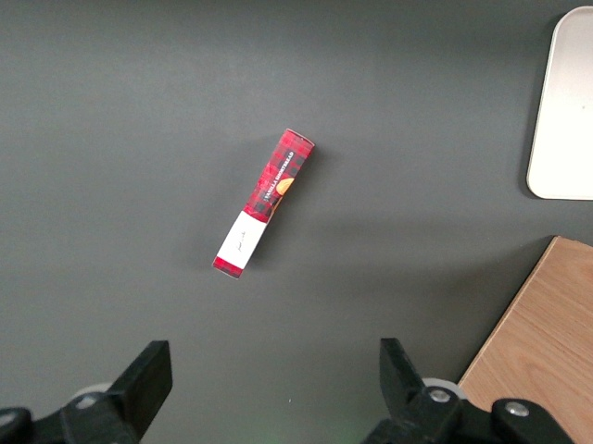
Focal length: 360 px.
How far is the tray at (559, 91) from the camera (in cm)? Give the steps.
True size ≈ 25.1 cm
Endpoints: (559, 21), (559, 199)
Apparent size = 199 − 21 = 178 px
Distance = focal length × true size ÷ apparent size = 360 × 25.1 ÷ 178 = 50.8 cm
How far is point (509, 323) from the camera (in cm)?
57.9
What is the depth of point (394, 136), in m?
0.53
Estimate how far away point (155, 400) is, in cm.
12.5
